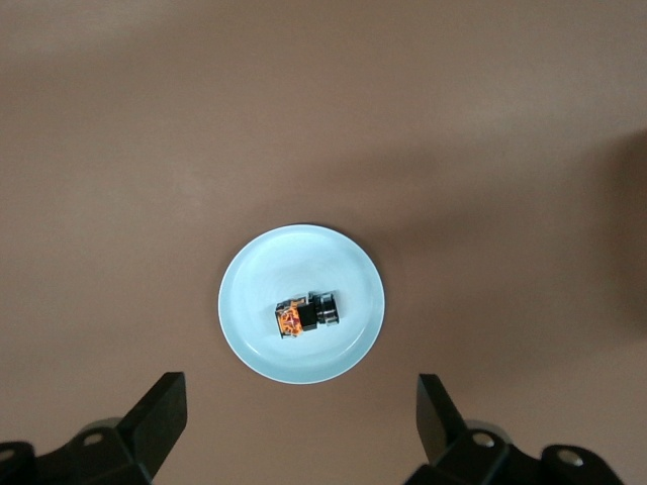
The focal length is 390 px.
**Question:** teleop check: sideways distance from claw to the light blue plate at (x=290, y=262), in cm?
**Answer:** left: 3.0

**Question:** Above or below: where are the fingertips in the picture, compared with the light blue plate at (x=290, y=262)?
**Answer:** below

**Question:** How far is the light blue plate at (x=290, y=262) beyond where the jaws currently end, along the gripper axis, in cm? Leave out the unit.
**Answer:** 27.6

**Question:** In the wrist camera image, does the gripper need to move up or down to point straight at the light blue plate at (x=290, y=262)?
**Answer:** up

